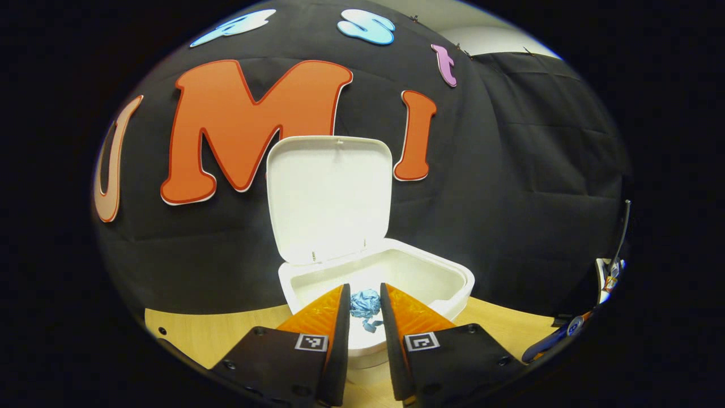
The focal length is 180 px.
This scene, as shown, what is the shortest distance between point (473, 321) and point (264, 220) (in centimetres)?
57.8

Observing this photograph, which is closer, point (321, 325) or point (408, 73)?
point (321, 325)

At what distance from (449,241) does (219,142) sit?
2.381 ft

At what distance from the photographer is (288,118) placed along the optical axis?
0.28m

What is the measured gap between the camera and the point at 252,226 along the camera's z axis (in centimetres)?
30.6

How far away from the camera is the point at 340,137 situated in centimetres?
25.6

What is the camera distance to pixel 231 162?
0.24 metres

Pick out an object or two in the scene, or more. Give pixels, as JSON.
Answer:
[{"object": "blue crumpled paper", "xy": [365, 303]}, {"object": "white desktop bin", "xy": [447, 277]}]

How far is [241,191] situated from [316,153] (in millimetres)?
170

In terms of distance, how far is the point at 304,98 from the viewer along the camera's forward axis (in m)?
0.28

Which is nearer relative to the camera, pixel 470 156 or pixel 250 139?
pixel 250 139

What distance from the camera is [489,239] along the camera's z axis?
1.696 feet

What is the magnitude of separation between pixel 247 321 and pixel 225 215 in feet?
1.12

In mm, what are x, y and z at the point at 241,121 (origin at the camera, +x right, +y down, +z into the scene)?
(-212, -168, 227)

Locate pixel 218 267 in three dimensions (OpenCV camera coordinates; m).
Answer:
(-0.311, 0.146, 0.275)

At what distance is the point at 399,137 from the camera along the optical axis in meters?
0.45

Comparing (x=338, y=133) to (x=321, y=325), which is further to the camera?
(x=338, y=133)

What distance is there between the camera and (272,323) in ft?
1.11
